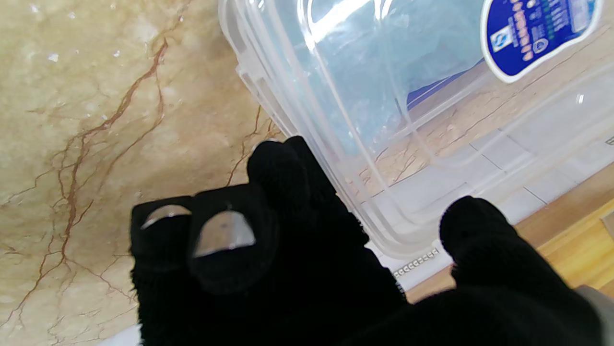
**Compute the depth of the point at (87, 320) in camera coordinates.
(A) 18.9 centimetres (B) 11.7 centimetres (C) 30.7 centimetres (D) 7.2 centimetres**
C

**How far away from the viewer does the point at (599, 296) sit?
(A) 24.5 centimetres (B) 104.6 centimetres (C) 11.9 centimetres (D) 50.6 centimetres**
A

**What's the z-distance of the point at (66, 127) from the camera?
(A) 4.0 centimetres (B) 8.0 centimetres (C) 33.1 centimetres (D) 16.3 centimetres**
D

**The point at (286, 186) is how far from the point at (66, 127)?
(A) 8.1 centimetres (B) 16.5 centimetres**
B

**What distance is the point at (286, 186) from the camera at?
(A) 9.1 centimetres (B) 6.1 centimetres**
A

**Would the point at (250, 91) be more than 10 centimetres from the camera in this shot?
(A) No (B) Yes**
B

